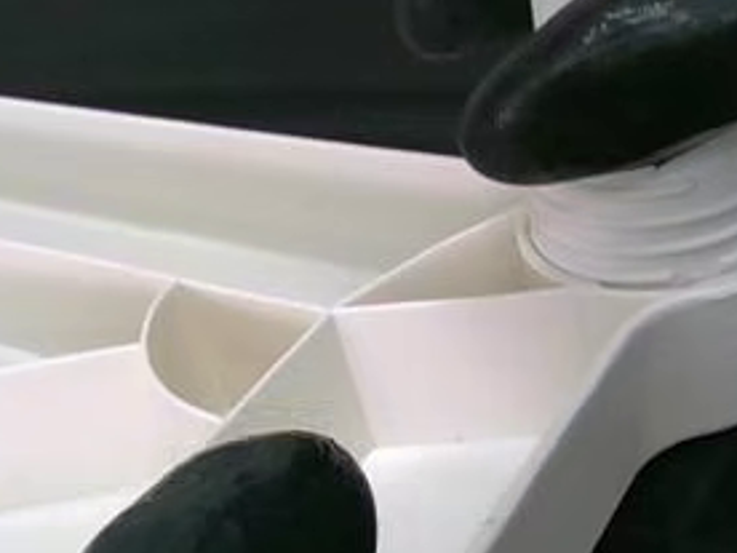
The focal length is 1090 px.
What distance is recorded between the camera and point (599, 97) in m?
0.151

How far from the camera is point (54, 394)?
20.1 cm

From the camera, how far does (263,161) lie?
25.1 cm

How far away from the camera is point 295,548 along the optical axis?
0.084 m

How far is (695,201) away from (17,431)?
0.127 m

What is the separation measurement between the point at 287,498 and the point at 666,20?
9.3cm

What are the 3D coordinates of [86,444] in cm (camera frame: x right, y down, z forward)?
(-5.0, 3.1, 20.2)

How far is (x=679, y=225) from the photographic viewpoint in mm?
175

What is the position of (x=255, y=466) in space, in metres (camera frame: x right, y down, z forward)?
(-0.009, 0.015, 0.087)

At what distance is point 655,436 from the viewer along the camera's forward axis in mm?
196

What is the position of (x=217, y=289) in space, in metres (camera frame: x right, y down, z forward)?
(-0.027, 0.003, 0.209)

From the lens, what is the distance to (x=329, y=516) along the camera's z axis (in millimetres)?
91

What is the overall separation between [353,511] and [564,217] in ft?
0.316

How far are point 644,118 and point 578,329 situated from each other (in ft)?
0.143

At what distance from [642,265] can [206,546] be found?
0.121m

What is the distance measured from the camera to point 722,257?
178 mm

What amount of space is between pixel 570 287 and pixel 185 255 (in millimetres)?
117

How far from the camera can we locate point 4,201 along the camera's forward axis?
30.7 cm
